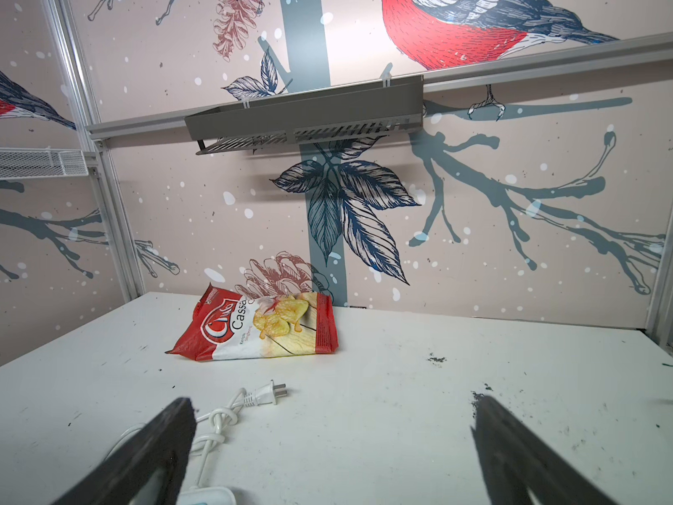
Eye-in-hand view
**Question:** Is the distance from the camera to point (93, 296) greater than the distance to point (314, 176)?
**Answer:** yes

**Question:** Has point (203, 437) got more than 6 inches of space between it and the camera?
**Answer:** yes

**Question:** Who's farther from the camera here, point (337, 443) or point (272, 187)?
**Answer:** point (272, 187)

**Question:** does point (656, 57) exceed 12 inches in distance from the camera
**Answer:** yes

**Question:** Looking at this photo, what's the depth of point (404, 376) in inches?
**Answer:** approximately 16.9 inches

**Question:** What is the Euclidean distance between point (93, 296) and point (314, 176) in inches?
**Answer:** approximately 25.9 inches

